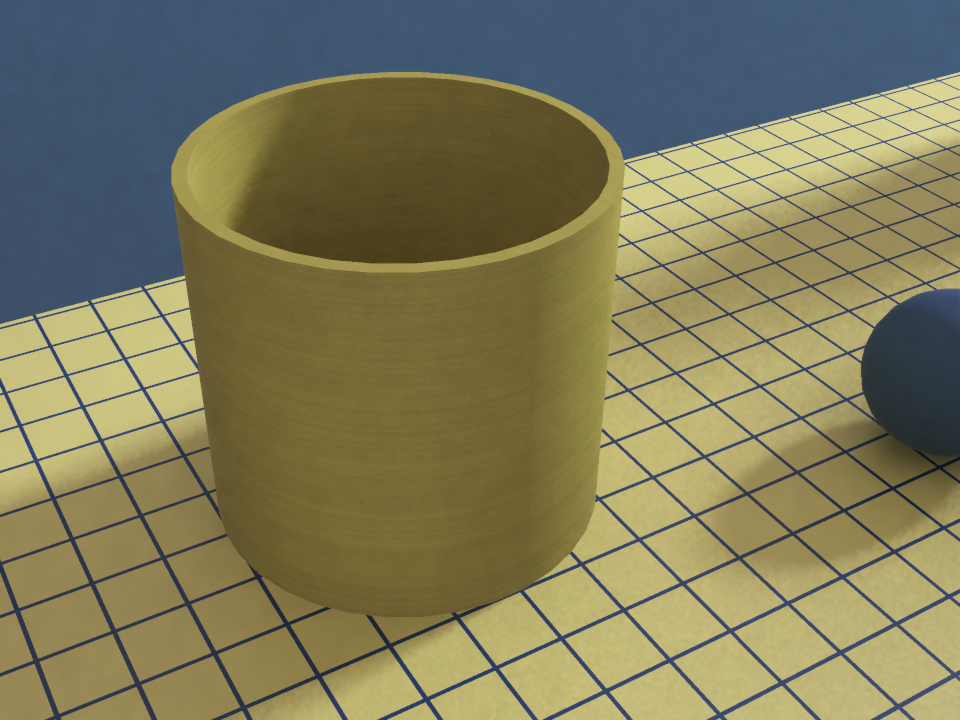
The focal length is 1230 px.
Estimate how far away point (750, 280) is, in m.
0.364
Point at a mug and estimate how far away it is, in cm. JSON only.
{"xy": [401, 370], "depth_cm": 21.7}
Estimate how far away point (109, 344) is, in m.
0.332
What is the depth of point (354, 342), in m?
0.214
